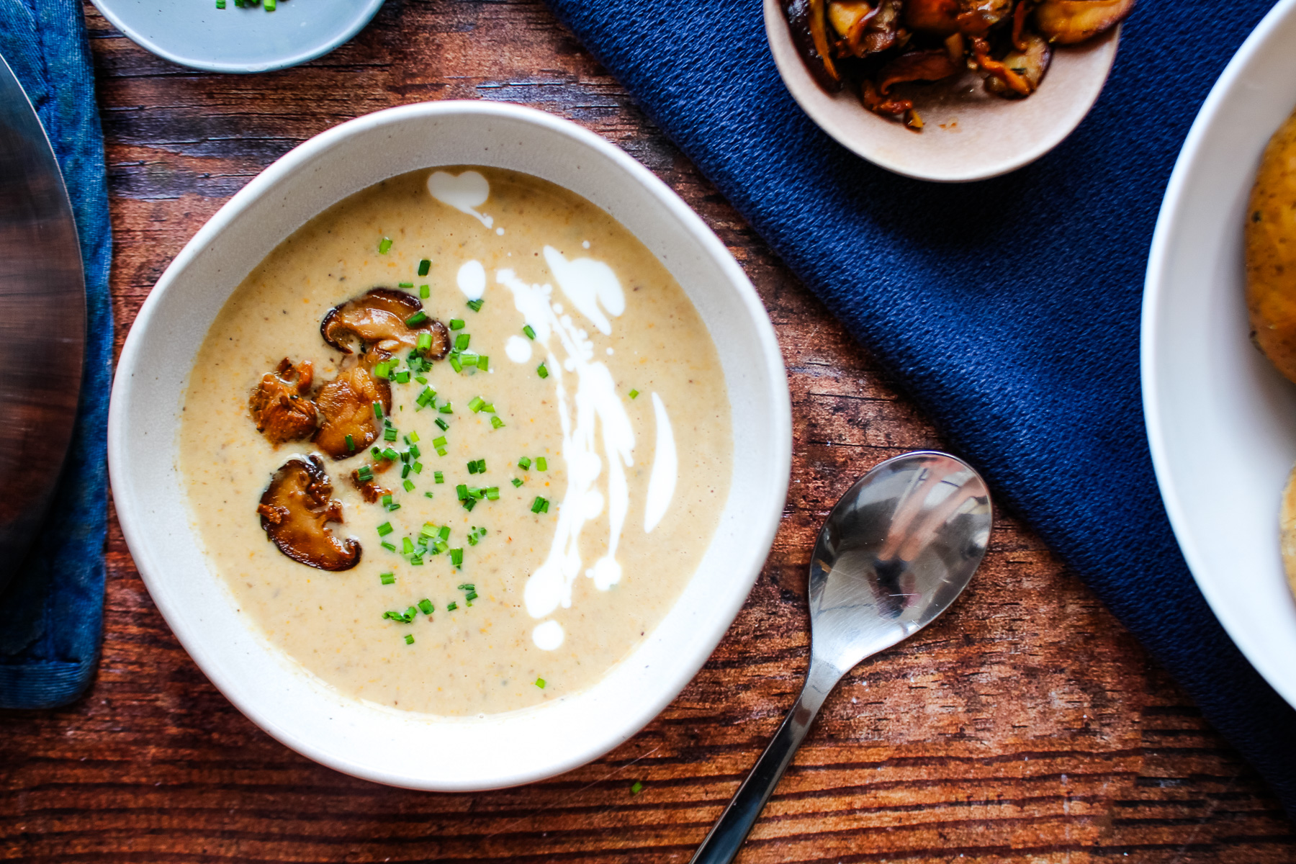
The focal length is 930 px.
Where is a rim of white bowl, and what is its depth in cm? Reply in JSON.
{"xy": [740, 567], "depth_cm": 24.4}
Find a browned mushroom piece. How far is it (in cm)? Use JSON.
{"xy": [384, 324], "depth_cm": 24.4}
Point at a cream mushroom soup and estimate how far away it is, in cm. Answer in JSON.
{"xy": [459, 443], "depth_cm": 24.8}
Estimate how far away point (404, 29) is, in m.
0.26
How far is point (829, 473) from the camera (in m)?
0.27
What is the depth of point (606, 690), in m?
0.25
